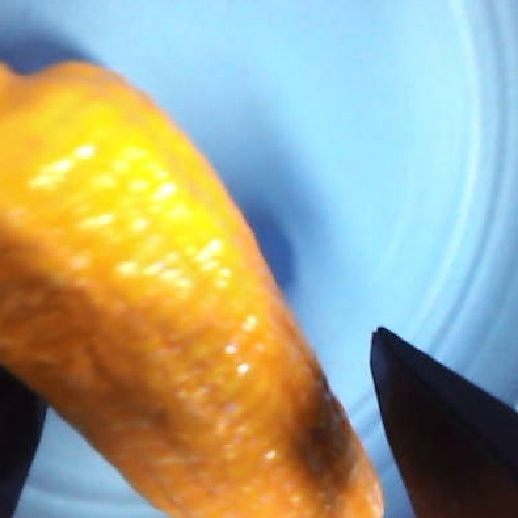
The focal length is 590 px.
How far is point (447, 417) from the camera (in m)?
0.089
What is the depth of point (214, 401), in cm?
9.9
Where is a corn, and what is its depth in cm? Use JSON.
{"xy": [112, 282], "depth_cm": 8.6}
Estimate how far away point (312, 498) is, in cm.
11.3
